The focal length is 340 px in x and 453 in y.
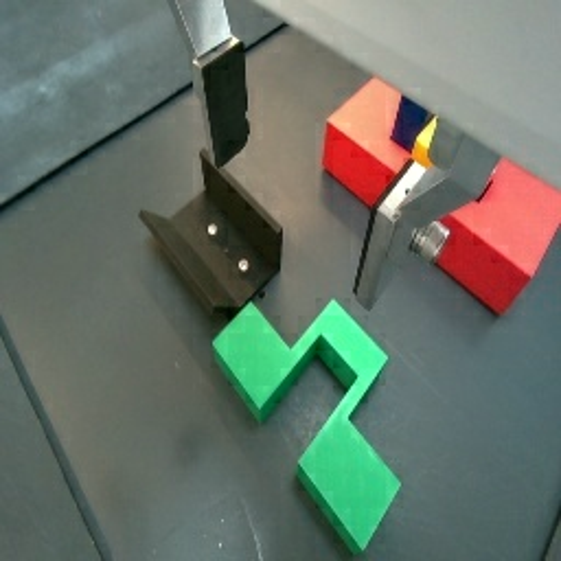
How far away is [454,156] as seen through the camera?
0.092 m

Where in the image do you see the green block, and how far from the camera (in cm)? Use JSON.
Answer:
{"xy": [351, 474], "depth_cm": 24.4}

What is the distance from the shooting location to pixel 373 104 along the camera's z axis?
39.5 centimetres

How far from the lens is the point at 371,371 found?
0.278 m

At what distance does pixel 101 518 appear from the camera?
0.844 ft

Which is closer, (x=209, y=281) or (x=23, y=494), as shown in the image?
(x=23, y=494)

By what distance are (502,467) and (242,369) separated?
0.220 m

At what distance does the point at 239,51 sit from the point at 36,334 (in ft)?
0.976

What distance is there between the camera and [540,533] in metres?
0.255

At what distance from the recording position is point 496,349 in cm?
32.0

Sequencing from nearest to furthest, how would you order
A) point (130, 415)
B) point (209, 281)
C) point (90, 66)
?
point (130, 415) < point (209, 281) < point (90, 66)

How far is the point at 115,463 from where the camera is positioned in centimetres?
27.4

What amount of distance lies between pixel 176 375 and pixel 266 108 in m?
0.308

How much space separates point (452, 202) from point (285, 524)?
22.6 cm

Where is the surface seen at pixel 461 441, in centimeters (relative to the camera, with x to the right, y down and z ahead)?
(15.6, 10.1, 28.4)

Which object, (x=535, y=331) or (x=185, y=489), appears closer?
(x=185, y=489)

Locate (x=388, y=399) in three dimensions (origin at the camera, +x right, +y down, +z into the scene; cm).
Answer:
(10.0, 7.9, 29.9)

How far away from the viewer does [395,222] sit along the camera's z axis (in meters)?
0.108
